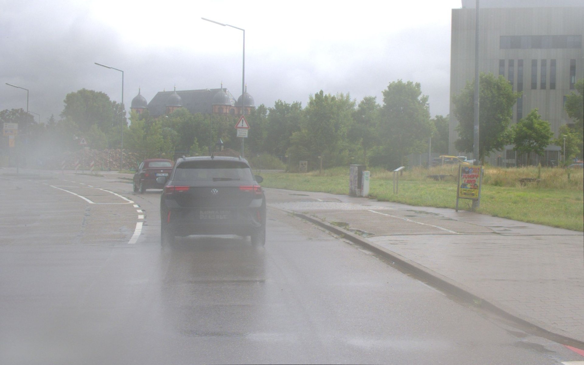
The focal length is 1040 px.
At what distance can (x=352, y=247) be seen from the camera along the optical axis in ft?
57.8

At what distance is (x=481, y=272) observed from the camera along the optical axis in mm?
13058

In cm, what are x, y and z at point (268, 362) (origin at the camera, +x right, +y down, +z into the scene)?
(-16, 137, 785)

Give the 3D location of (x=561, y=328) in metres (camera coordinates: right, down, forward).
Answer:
(2.41, 1.32, 9.24)

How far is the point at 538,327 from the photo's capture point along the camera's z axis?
945 centimetres

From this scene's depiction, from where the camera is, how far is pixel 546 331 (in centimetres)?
933

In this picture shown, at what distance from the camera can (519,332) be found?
923 cm

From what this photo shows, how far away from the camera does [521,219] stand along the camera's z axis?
24.0 metres

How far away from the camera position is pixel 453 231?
20007 mm

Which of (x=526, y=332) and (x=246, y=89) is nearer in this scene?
(x=526, y=332)

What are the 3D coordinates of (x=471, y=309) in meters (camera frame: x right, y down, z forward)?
(1.87, 1.34, 10.71)

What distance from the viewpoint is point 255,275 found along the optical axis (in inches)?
656

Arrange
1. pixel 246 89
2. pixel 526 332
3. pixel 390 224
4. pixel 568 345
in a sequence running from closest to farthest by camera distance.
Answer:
pixel 568 345 < pixel 526 332 < pixel 390 224 < pixel 246 89

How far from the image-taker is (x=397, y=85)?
7261 centimetres

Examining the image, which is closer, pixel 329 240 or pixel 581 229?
pixel 329 240

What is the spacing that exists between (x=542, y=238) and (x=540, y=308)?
7901 millimetres

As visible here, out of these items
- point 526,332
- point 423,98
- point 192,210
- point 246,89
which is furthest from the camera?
point 423,98

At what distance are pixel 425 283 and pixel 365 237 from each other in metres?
5.86

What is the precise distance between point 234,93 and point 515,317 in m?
47.2

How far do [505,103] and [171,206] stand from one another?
46985mm

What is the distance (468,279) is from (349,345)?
4.50 metres

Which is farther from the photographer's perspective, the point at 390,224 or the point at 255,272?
the point at 390,224

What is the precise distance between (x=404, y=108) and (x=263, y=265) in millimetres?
57373
